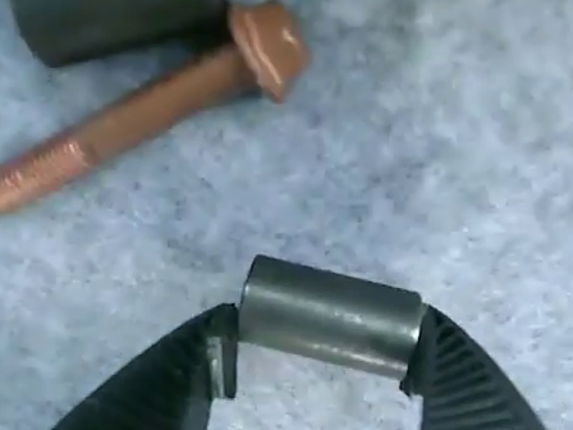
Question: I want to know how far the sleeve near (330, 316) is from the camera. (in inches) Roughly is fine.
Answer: 4

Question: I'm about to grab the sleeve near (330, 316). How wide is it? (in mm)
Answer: 17

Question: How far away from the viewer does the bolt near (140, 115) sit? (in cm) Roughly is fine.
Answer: 11

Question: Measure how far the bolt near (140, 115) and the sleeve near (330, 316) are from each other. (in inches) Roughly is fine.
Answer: 2

